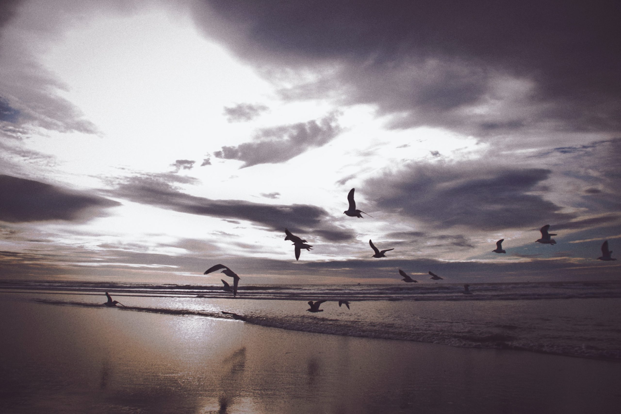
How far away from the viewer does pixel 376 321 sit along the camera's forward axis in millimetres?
13289

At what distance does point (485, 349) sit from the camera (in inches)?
361

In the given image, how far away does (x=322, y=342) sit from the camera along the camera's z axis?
10062 millimetres

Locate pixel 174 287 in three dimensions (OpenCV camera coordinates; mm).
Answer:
(-15449, 9140, 39281)

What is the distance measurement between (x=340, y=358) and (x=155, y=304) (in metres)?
15.6

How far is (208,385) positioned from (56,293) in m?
28.6

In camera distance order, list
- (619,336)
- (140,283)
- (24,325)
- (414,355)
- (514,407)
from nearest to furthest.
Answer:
(514,407) < (414,355) < (619,336) < (24,325) < (140,283)

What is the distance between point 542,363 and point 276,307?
12756mm

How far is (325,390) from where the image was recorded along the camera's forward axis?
6.24 m

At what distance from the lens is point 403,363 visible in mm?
7895

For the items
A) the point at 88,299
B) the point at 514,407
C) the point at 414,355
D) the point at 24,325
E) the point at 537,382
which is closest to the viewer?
the point at 514,407

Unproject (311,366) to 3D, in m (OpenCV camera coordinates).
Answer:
(0.02, 3.57, 7.75)

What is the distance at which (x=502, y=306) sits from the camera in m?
18.2

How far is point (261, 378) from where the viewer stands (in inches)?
271

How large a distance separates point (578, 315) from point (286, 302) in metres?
14.5

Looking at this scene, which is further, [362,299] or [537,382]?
[362,299]

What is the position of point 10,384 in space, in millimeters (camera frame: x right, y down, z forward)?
(-5497, 3254, 6324)

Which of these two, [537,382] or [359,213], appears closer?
[537,382]

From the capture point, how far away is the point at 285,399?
583 centimetres

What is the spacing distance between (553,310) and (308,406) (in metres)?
15.6

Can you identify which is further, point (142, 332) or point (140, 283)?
point (140, 283)

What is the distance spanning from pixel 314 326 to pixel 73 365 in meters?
7.42

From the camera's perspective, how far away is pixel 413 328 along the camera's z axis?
11758 mm
